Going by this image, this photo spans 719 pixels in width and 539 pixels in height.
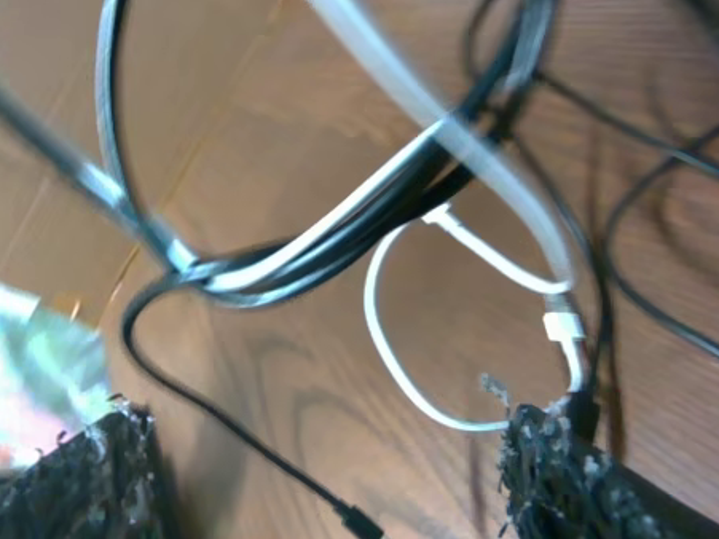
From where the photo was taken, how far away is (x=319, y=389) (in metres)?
0.389

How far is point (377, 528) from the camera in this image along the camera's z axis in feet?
0.988

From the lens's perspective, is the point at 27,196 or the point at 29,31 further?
the point at 27,196

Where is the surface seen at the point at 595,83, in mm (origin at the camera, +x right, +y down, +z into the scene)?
(142, -113, 326)

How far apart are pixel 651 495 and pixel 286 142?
1.928 feet

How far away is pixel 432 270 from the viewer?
0.357 meters

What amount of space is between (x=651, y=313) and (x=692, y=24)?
167mm

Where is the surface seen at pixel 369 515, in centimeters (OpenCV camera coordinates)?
(0.5, 14.7, 31.0)

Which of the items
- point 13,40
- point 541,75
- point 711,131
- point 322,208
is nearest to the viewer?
point 711,131

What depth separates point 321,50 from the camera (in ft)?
2.134

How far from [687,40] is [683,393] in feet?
0.632

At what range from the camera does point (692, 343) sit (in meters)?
0.232

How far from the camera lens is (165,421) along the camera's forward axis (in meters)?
0.542

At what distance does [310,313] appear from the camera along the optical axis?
1.433 feet

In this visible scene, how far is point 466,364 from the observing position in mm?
307

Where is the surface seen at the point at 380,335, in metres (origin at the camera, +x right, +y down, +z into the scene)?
(0.014, 0.046, 0.367)

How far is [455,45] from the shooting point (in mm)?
447

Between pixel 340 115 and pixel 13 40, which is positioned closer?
pixel 340 115

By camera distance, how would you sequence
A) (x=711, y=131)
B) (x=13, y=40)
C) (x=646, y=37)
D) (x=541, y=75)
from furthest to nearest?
(x=13, y=40), (x=541, y=75), (x=646, y=37), (x=711, y=131)

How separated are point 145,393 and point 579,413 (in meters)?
0.519

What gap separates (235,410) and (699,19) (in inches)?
16.73

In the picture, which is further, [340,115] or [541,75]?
[340,115]

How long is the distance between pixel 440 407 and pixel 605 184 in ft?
0.504
